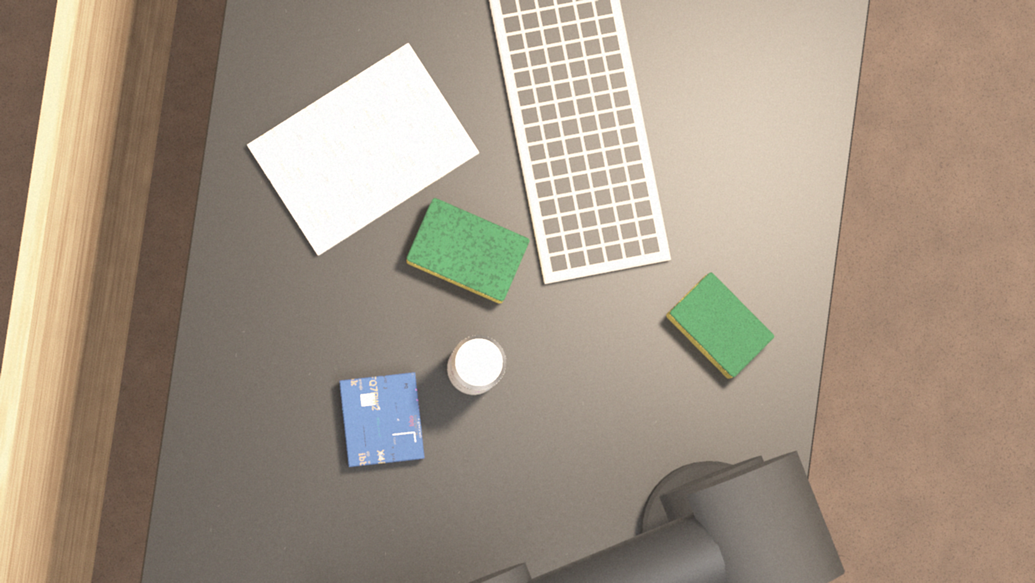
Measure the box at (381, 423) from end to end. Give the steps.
Physical size: about 8.5 cm
Endpoints: (377, 377), (386, 461)
Size in the image = sqrt((386 - 377)^2 + (461 - 377)^2) = 84 px
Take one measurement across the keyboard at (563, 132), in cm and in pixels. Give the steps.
Physical size: about 12.9 cm
Endpoints: (517, 142), (642, 118)
Size in the image = sqrt((642 - 517)^2 + (142 - 118)^2) = 127 px
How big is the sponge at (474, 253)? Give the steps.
Physical size: about 10.6 cm
Endpoints: (419, 229), (516, 272)
Size in the image = sqrt((516 - 419)^2 + (272 - 229)^2) = 106 px
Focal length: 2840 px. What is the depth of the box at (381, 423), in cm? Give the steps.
Distance = focal length * physical size / size in the image = 2840 * 8.5 / 84 = 287.4 cm
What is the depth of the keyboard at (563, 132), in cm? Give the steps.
Distance = focal length * physical size / size in the image = 2840 * 12.9 / 127 = 288.5 cm
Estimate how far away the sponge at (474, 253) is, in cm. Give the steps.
Distance = focal length * physical size / size in the image = 2840 * 10.6 / 106 = 284.0 cm
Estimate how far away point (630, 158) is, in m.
2.870
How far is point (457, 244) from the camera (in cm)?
283.3
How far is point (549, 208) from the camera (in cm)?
286.2
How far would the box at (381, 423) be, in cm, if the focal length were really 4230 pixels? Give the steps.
Distance = focal length * physical size / size in the image = 4230 * 8.5 / 84 = 428.0 cm
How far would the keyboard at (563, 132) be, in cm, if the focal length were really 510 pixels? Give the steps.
Distance = focal length * physical size / size in the image = 510 * 12.9 / 127 = 51.8 cm
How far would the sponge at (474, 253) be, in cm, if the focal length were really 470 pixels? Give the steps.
Distance = focal length * physical size / size in the image = 470 * 10.6 / 106 = 47.0 cm
